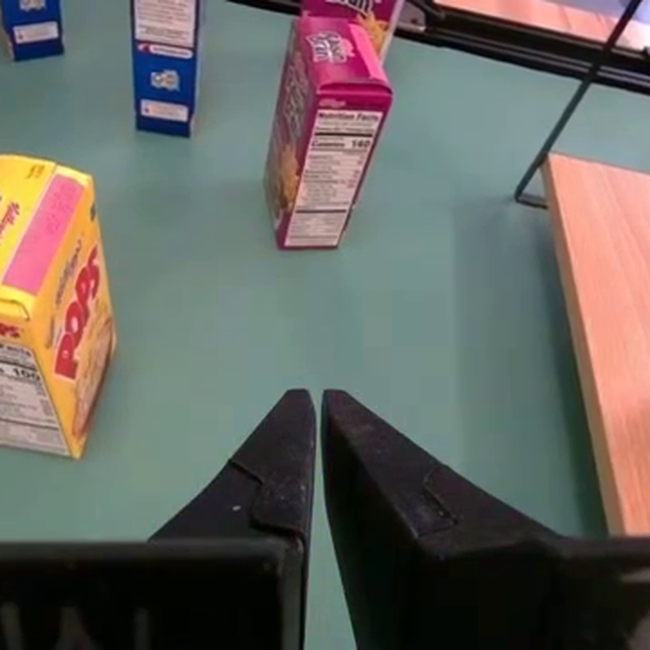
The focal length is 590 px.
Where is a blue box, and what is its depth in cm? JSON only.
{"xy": [161, 78], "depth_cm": 40.5}
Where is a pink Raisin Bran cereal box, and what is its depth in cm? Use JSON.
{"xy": [334, 102], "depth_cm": 30.0}
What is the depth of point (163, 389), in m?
0.316
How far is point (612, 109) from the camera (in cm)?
56.1
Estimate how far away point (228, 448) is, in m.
0.302
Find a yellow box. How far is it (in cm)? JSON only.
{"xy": [9, 297], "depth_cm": 18.9}
